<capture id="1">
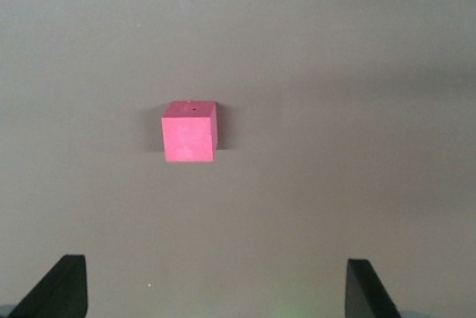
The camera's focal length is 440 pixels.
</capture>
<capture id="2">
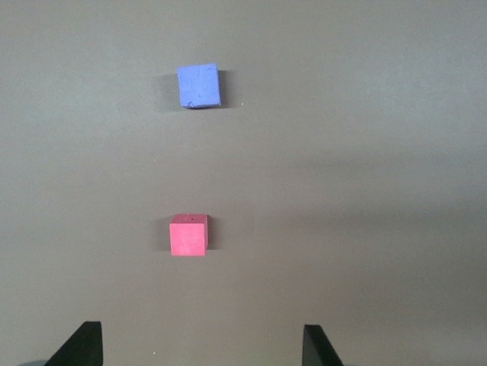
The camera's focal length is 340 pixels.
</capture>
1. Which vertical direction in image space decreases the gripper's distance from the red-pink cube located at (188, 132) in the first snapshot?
Up.
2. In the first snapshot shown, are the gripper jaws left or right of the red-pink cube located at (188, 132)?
Right.
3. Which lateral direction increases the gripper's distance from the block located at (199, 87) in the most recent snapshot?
Right.
